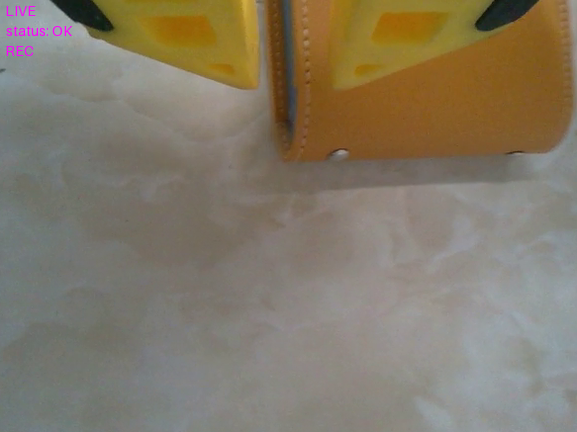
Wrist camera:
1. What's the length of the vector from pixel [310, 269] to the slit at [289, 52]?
0.07m
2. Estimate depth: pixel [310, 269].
0.13m
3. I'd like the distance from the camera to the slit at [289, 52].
0.12m
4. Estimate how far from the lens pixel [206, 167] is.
0.12m
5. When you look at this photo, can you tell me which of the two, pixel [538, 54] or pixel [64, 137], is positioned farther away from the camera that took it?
pixel [538, 54]
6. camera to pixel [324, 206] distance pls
0.13m
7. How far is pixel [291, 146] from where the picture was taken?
0.12m
